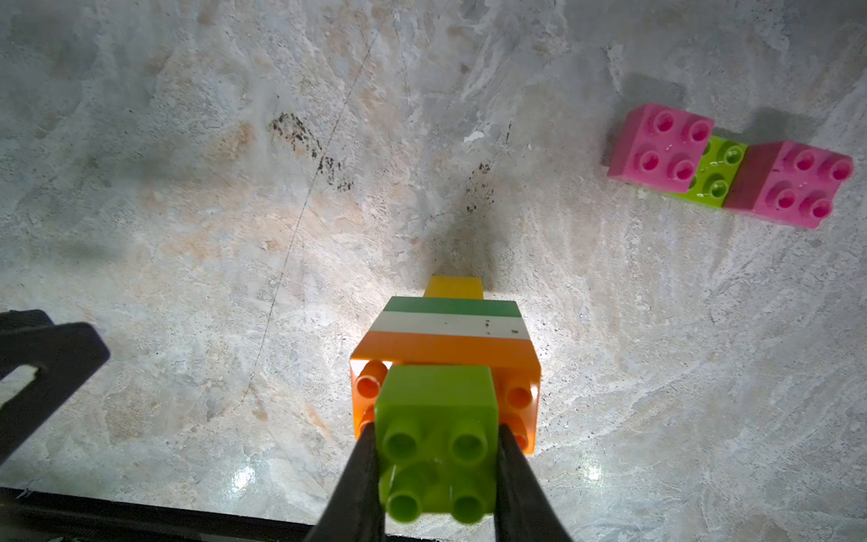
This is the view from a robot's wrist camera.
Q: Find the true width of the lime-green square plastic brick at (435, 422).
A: 30 millimeters
